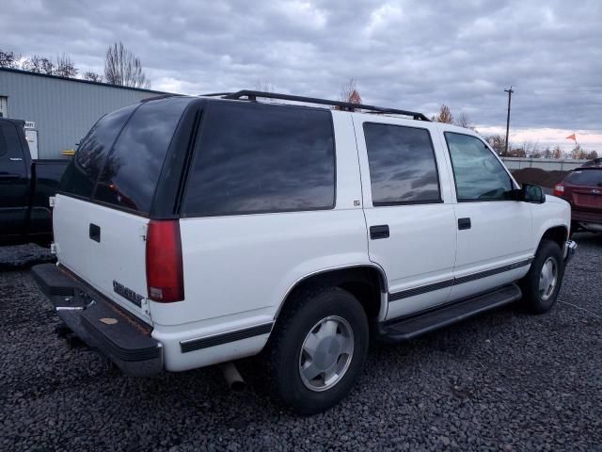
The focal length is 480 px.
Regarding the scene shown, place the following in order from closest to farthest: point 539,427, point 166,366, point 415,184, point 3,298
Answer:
point 166,366 → point 539,427 → point 415,184 → point 3,298

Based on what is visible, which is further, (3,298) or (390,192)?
(3,298)

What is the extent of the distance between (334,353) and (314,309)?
399mm

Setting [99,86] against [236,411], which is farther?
[99,86]

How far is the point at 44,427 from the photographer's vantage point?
110 inches

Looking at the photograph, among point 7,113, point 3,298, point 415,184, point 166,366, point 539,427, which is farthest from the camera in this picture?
point 7,113

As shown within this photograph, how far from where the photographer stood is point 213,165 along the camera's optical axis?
98.7 inches

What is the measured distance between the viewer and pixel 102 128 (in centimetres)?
338

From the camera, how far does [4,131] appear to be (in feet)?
19.7

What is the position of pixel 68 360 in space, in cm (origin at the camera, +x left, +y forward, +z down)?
(179, 368, 103)

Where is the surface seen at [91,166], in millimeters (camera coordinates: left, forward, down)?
(1409, 3211, -402)

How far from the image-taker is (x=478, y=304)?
4.15 m

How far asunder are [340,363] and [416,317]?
0.84 metres

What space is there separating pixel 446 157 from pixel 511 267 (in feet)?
4.48

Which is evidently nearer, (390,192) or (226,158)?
(226,158)

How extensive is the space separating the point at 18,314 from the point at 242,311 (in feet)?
10.6

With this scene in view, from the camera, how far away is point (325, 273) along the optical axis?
2939 mm

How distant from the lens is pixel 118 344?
233 cm

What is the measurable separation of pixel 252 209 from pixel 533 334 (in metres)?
3.39

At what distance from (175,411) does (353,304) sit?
4.32 feet

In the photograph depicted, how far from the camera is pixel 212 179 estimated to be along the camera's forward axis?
8.13 feet

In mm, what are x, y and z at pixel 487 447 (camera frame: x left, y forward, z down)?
(-1086, 2773, 1288)

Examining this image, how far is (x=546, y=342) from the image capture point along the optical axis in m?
4.40
